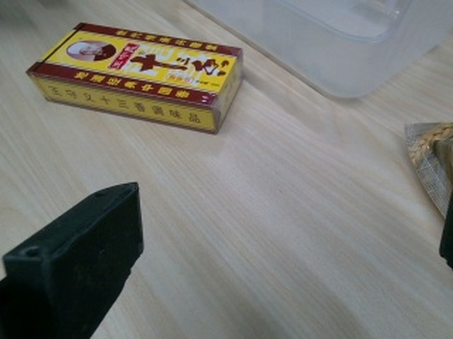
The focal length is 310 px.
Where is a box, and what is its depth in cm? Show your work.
Position in the image: (159, 78)
Edge pixels: (45, 54), (235, 92)
Apparent size = √((235 - 45)² + (92 - 54)²) = 194 px
Physical size ≈ 12.2 cm
Depth = focal length · physical size / apparent size = 310 · 12.2 / 194 = 19.5 cm
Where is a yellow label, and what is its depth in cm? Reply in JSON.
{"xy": [106, 100], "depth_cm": 18.7}
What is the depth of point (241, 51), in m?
0.200
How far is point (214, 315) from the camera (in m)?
0.129
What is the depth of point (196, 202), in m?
0.161
